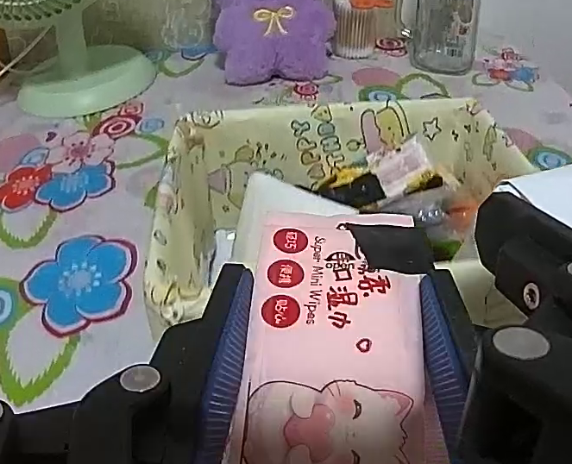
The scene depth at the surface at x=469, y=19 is 21.5 inches.
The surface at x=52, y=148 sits 19.1 inches from the camera.
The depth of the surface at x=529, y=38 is 28.0 inches.
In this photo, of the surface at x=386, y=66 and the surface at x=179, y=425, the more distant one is the surface at x=386, y=66.
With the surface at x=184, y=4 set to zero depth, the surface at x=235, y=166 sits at -12.3 inches.
